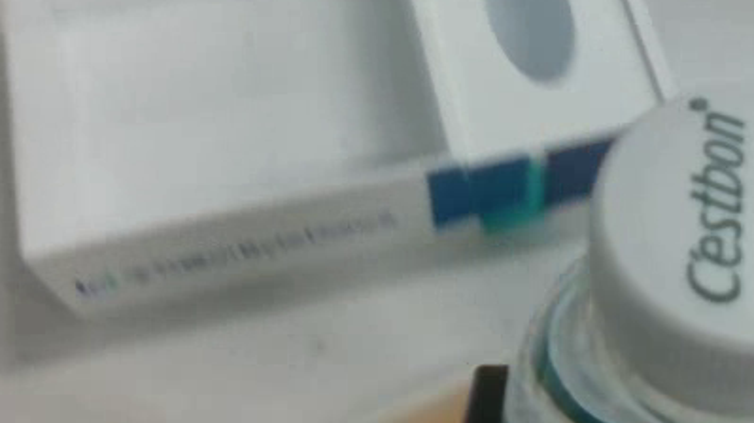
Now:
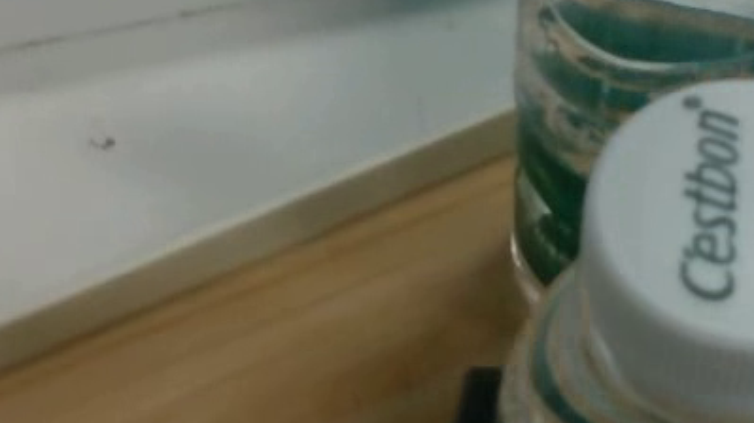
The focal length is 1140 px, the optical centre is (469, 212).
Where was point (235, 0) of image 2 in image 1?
[392, 253]
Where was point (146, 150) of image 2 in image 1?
[345, 353]
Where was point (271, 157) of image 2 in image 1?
[421, 357]
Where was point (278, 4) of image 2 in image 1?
[418, 254]
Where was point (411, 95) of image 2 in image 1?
[503, 315]
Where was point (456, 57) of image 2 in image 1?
[530, 289]
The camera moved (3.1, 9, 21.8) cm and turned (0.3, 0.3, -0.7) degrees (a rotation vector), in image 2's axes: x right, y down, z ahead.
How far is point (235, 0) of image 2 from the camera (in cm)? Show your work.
Match in image 1: (392, 253)
Lens distortion: small
Corrected for the turn = (392, 253) rotated by (-0.3, -0.3, 0.7) degrees = (385, 258)
Disparity in y = 258 − 0 = 258 px
Pixels from centre = 258 − 212 = 46 px
Depth = (focal length × move down − pixels from centre × move ahead) ÷ disparity = (1140 × 9 − 46 × 21.8) ÷ 258 = (10260 − 1002.8) ÷ 258 = 9257.2 ÷ 258 = 35.9 cm
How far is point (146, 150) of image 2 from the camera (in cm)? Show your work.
Match in image 1: (345, 353)
Lens distortion: small
Corrected for the turn = (345, 353) rotated by (-0.3, -0.3, 0.7) degrees = (337, 358)
Disparity in y = 358 − 150 = 208 px
Pixels from centre = 358 − 212 = 146 px
Depth = (focal length × move down − pixels from centre × move ahead) ÷ disparity = (1140 × 9 − 146 × 21.8) ÷ 208 = (10260 − 3182.8) ÷ 208 = 7077.2 ÷ 208 = 34.0 cm
